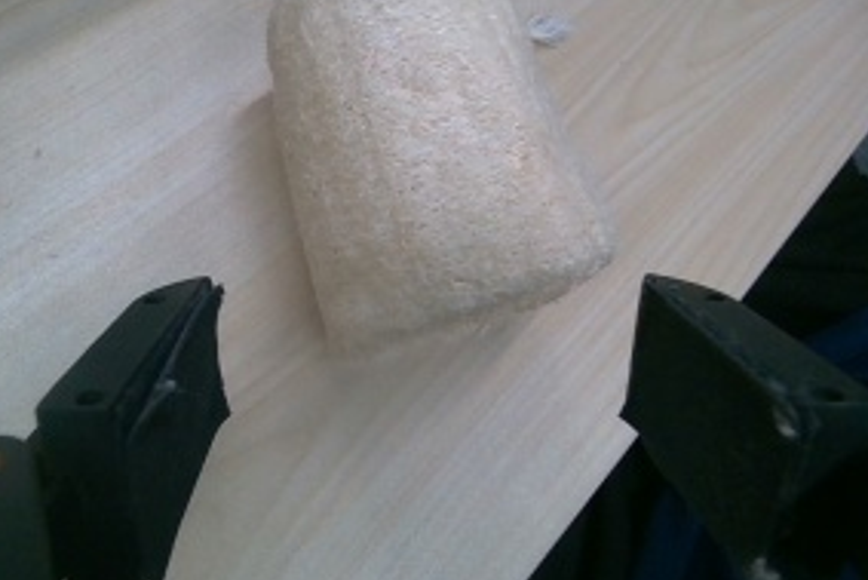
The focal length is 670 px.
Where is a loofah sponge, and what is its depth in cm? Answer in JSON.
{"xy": [455, 228], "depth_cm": 12.1}
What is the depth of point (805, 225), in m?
0.321
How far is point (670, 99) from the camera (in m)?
0.230
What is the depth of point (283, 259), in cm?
17.1
